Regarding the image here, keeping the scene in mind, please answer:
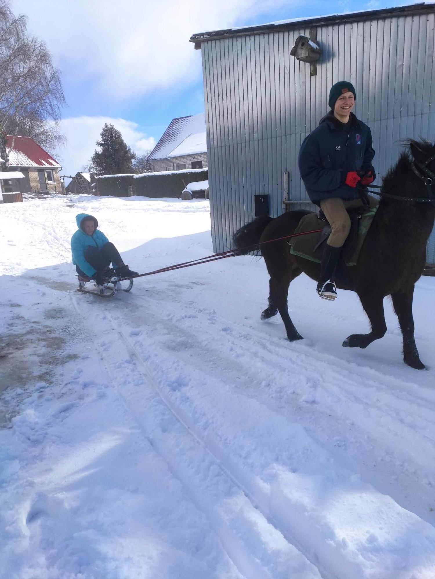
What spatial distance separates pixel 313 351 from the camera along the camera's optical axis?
3887mm

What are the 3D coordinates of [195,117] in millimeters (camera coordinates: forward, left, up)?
(35406, 2079, 16620)

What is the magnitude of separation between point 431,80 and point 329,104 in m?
4.36

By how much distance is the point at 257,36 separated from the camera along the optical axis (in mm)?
8062

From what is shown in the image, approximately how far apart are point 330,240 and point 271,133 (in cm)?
572

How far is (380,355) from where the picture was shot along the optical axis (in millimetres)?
3768

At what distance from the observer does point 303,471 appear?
222 centimetres

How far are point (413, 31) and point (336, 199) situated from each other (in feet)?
16.5

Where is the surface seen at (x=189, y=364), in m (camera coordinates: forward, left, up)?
(3.69, 0.28, -0.75)

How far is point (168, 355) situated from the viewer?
12.8ft

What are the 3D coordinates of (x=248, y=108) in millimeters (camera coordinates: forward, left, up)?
(8594, -721, 4224)

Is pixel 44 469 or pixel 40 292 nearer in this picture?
pixel 44 469

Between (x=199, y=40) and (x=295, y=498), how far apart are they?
9.64 metres

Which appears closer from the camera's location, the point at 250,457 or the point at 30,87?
the point at 250,457

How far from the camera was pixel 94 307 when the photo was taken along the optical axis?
5746mm

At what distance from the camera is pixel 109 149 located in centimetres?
3753

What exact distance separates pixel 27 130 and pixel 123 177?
57.3 ft

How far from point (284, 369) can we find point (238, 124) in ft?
23.3

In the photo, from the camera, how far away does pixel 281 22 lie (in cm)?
772

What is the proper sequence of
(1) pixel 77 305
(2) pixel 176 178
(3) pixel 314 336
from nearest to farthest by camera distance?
1. (3) pixel 314 336
2. (1) pixel 77 305
3. (2) pixel 176 178

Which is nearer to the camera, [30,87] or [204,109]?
[204,109]

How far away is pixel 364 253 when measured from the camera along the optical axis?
344 cm

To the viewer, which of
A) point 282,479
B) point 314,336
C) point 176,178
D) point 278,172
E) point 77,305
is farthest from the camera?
point 176,178
